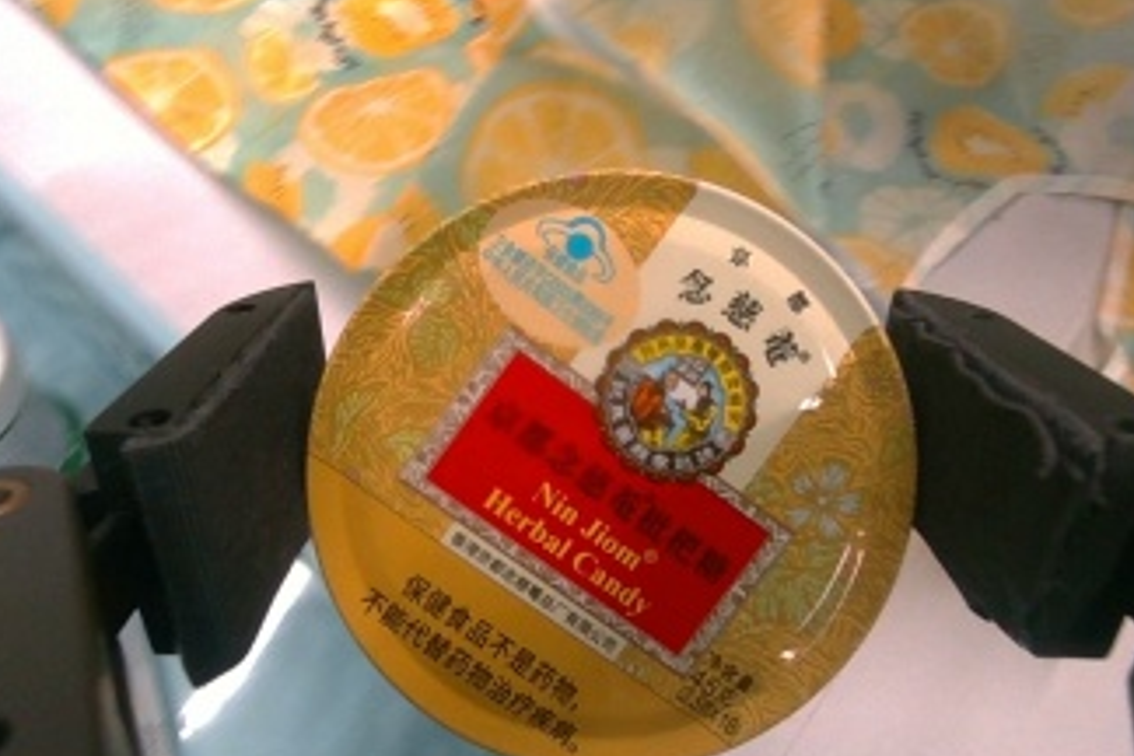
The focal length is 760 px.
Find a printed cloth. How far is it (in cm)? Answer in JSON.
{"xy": [887, 106], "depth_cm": 31.3}
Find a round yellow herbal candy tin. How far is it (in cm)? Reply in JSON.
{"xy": [614, 442], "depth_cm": 7.9}
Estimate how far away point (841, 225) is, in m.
0.28
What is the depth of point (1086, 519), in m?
0.07
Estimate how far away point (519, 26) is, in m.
0.29
